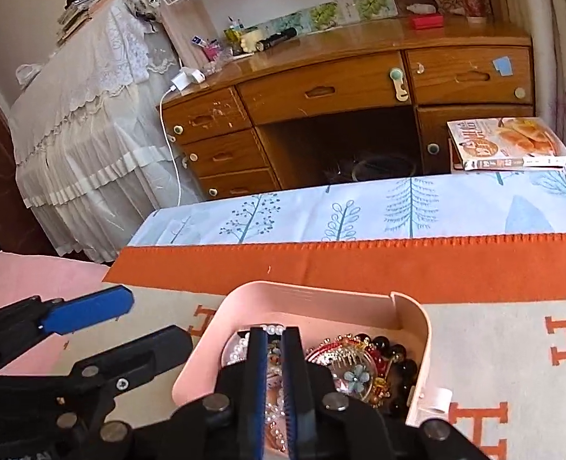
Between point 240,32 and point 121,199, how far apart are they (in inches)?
35.67

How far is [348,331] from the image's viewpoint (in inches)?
10.49

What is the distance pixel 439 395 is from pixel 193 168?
3.902 feet

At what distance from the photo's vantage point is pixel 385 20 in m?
0.995

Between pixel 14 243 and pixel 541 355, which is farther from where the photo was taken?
pixel 14 243

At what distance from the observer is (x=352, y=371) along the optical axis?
219 millimetres

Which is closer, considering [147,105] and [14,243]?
[147,105]

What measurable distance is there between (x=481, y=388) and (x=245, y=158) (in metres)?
1.030

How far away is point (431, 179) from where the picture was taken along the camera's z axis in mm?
375

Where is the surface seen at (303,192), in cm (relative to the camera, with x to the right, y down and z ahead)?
(2.7, -5.2, 45.1)

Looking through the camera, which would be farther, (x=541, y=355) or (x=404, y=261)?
(x=404, y=261)

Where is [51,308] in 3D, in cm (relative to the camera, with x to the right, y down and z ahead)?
(-13.4, 4.4, 15.4)

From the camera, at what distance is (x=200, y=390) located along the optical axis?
0.804 ft

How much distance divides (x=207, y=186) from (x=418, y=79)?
0.867 m

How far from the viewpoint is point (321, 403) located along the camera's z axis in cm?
7.7

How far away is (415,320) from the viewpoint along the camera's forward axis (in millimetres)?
218

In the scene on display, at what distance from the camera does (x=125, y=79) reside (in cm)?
109.0
